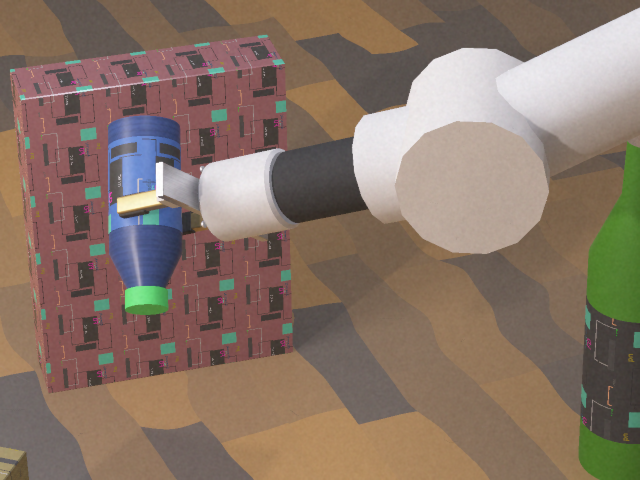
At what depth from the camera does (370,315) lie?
77.26 inches

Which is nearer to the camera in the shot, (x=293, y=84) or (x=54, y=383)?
(x=54, y=383)

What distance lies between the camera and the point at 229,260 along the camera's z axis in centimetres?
185.0

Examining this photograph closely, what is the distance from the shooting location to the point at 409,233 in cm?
208.3

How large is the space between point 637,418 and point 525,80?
0.388 m

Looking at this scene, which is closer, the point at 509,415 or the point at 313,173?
the point at 313,173

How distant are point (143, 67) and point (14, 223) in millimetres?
389

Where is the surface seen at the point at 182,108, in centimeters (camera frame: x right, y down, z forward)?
(-10.8, -10.3, 177.0)

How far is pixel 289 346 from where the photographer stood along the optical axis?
190.9cm

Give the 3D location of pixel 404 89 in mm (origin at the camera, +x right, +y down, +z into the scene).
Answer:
(88, -156, 2338)

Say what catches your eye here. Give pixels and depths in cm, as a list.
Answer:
- box (71, 220): 179.2 cm

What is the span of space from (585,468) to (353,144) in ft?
1.401

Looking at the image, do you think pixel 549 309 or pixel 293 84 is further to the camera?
pixel 293 84

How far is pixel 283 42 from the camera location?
8.007ft

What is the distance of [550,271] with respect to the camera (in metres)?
2.021

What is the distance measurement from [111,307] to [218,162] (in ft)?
1.108

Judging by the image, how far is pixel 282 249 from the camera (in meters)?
1.859

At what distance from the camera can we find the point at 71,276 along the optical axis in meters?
1.817
